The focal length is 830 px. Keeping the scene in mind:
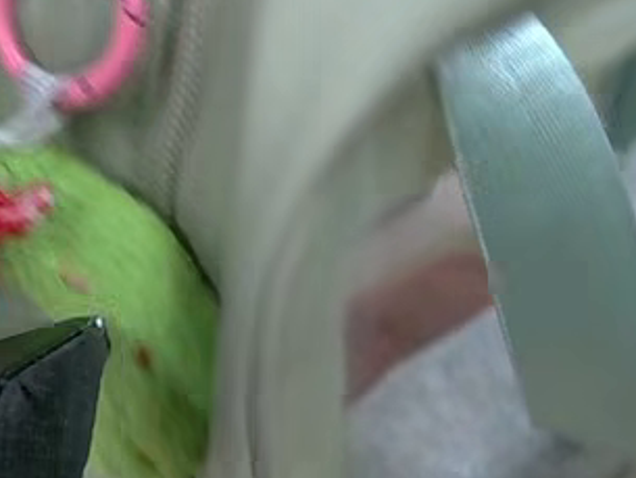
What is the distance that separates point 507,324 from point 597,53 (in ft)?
0.147

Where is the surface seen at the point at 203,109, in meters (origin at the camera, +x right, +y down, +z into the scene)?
(-0.016, -0.018, 0.119)

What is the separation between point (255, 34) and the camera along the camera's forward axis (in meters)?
0.114

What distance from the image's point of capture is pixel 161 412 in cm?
11.3

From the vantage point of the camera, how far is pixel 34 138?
12.2cm

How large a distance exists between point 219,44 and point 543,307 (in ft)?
0.211

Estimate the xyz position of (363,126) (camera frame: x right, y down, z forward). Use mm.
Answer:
(6, -15, 110)

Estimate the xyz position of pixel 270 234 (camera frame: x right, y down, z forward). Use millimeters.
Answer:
(-6, 0, 110)

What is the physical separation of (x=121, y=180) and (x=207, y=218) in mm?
15

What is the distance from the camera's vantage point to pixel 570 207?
0.399 feet

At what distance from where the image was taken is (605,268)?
118 millimetres

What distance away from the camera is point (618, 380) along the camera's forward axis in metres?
0.125

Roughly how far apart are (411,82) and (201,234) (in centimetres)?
3.9

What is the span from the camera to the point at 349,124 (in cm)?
10.9

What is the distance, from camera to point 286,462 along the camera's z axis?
11.3cm

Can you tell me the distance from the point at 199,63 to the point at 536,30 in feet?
0.154

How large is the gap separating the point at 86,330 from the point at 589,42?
0.278 feet

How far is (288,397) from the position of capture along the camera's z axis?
11.8 cm
